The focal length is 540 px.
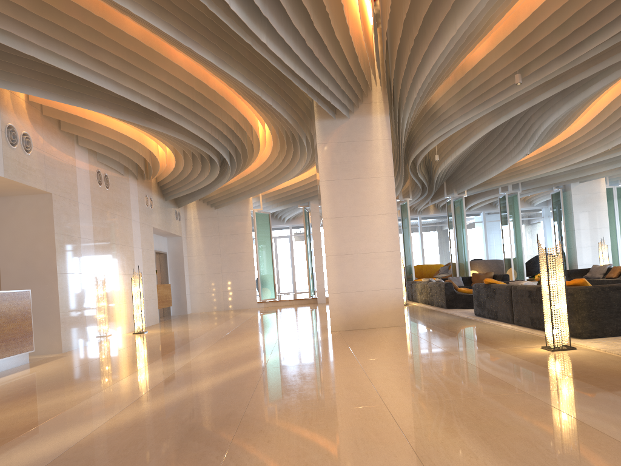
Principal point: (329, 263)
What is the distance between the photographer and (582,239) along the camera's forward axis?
18.9 meters

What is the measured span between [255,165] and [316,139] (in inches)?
229

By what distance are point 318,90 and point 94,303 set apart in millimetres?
5955

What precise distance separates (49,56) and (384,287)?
568cm

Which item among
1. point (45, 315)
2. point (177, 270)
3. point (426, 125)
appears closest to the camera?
point (45, 315)

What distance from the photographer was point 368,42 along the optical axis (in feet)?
26.2

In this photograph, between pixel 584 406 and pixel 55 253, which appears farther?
pixel 55 253

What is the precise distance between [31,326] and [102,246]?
10.7 feet

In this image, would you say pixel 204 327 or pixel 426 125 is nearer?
pixel 426 125

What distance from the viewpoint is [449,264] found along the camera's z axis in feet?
73.8

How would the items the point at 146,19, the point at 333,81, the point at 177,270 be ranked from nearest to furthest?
1. the point at 146,19
2. the point at 333,81
3. the point at 177,270

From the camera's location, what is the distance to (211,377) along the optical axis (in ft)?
17.7

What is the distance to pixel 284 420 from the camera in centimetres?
354

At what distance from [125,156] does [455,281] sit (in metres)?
9.49

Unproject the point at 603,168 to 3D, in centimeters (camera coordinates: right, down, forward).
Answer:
(845, -292, 1655)

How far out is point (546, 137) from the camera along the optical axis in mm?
12255

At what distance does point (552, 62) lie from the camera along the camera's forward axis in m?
7.44

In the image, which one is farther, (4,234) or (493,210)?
(493,210)

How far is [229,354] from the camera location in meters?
6.99

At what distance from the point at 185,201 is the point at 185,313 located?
12.4 ft

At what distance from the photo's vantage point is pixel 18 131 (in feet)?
25.7

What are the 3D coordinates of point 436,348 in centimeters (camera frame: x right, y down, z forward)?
(123, 97, 616)

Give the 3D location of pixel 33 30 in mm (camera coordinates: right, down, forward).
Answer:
(-3094, -2438, 5620)
